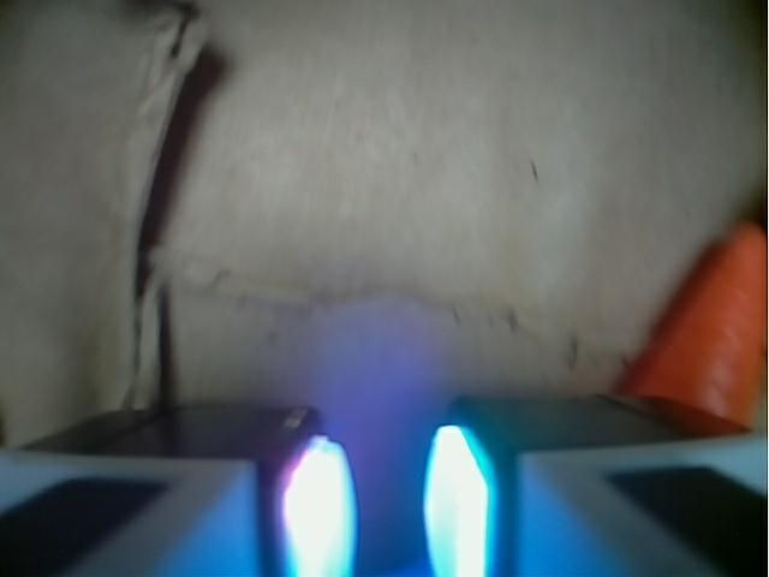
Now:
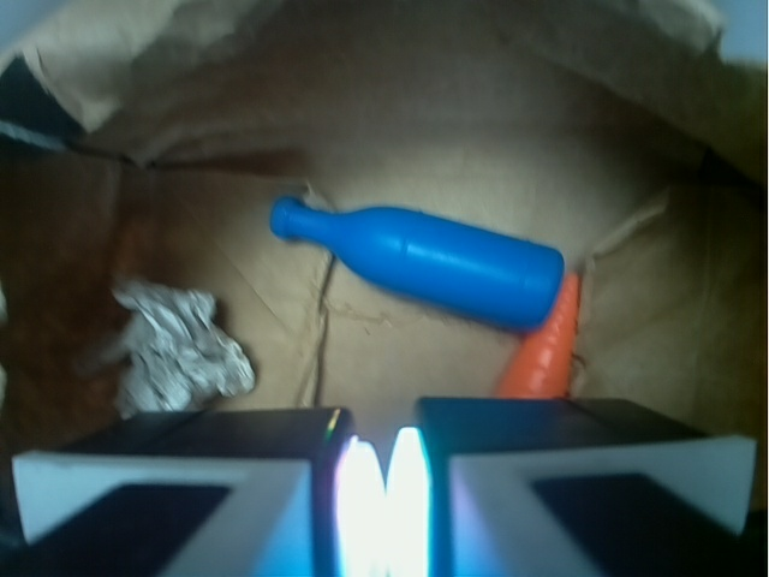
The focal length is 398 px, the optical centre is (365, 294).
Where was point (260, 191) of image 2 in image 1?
out of view
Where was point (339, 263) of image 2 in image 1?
[197, 156]
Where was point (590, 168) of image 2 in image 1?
[737, 18]
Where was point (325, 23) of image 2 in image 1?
out of view
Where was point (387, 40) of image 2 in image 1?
out of view
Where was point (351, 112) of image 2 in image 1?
out of view
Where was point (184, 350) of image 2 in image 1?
out of view
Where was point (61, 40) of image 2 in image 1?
out of view
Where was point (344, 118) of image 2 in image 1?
out of view
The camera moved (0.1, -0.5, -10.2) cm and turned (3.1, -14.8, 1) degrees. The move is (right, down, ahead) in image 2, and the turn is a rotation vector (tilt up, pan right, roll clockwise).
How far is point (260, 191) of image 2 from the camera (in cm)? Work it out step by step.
Match in image 1: out of view, so can't triangulate
Estimated depth ≈ 17.3 cm
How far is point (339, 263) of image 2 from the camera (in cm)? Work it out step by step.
Match in image 1: (197, 156)
Lens distortion: small
Without the rotation = (197, 156) rotated by (-3.1, 14.8, -1) degrees = (308, 190)
Parallax in y = 190 − 263 = -73 px
Pixels from centre = 190 − 294 = -104 px
Depth = (focal length × move down − pixels from centre × move ahead) / parallax = (398 × (-0.5) − (-104) × (-10.2)) / (-73) = (-199 − 1060.8) / (-73) = -1259.8 / (-73) = 17.3 cm
